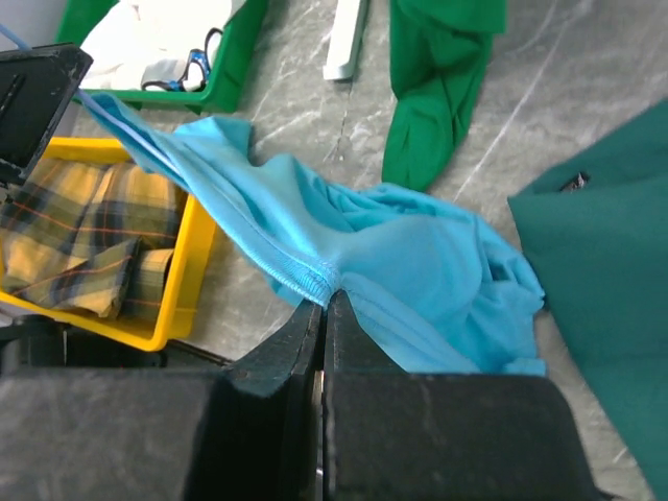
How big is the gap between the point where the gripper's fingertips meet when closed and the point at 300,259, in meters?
0.018

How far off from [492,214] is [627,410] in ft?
0.633

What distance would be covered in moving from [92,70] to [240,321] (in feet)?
1.496

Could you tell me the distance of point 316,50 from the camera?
518 millimetres

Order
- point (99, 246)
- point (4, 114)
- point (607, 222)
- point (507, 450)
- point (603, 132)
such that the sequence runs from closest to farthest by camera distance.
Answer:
point (507, 450) < point (4, 114) < point (607, 222) < point (603, 132) < point (99, 246)

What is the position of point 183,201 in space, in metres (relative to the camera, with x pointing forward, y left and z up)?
(0.527, 0.205, 0.060)

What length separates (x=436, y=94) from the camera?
406 millimetres

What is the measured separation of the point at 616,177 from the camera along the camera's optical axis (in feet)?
1.141

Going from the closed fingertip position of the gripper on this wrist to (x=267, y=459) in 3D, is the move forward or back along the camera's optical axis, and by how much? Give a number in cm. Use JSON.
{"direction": "back", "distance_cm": 9.5}

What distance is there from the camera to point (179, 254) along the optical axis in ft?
1.512

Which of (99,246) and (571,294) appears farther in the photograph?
(99,246)

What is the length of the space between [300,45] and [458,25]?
0.367m

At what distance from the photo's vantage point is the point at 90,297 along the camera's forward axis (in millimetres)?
448

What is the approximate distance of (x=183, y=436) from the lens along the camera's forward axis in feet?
0.101

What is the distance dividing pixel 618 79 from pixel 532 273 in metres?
0.201

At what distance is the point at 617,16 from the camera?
0.386 metres

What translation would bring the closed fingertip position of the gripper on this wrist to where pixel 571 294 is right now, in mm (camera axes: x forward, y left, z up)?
(191, -197, -20)

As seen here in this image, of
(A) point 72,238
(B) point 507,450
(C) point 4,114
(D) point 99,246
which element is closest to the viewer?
(B) point 507,450

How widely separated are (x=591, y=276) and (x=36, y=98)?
40.8 cm

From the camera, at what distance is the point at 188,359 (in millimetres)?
504

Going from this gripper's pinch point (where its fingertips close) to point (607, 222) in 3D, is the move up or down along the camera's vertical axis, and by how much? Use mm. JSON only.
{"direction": "up", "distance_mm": 40}

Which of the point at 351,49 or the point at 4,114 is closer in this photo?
the point at 4,114

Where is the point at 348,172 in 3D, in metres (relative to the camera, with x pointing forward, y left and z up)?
(0.467, -0.006, 0.086)

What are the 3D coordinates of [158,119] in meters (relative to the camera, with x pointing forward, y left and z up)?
(0.610, 0.276, 0.193)

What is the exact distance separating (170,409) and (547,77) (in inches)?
18.25

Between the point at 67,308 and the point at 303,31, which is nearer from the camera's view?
the point at 67,308

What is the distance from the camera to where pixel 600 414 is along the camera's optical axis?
331 millimetres
